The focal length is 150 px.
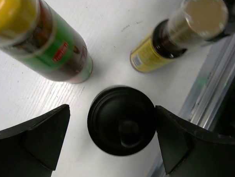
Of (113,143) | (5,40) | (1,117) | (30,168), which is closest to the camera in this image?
(5,40)

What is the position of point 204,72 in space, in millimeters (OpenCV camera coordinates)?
(144, -27, 253)

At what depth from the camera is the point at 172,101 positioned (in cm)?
24.9

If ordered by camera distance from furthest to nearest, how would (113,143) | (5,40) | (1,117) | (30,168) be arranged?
1. (1,117)
2. (113,143)
3. (30,168)
4. (5,40)

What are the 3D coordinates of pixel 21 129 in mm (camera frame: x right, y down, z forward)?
(-54, 23, 84)

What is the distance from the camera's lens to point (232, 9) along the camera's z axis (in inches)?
5.30

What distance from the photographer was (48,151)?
105mm

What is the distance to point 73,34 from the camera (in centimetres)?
11.3

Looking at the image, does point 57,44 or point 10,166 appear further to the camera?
point 57,44

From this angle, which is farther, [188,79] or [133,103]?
[188,79]

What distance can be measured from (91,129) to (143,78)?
0.462 feet

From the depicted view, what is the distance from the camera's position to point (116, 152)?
0.130 meters

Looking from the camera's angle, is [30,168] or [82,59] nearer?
[30,168]

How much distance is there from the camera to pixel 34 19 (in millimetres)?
65

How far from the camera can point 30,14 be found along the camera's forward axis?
0.061 meters

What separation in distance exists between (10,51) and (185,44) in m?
0.109

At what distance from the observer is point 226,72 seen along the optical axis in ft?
0.828

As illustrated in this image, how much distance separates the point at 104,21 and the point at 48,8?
0.561ft

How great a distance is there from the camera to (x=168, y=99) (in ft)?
0.813

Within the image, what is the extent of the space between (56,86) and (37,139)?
0.150m

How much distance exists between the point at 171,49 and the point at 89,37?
145 millimetres

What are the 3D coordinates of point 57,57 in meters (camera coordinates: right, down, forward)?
(-0.038, -0.020, 0.098)

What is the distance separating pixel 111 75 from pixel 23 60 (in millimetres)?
161
